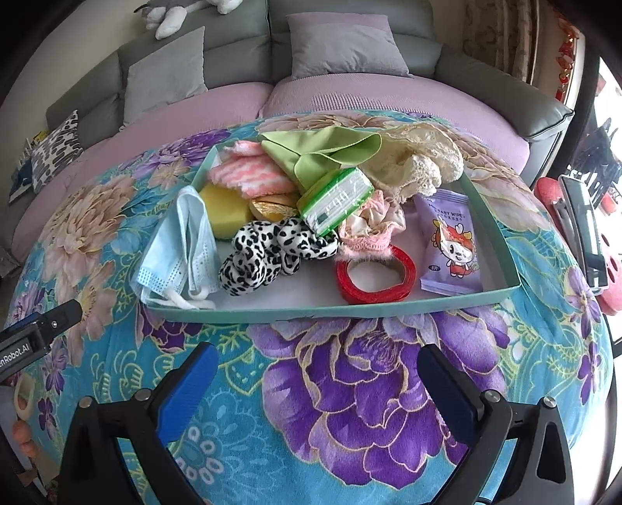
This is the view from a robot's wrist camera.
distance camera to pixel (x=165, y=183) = 11.3 inches.
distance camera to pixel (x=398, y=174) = 7.0 inches.
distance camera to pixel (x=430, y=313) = 6.5 inches.
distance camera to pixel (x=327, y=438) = 4.8 inches.
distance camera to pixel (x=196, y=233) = 6.0 inches.
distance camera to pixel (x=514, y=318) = 5.9 inches.
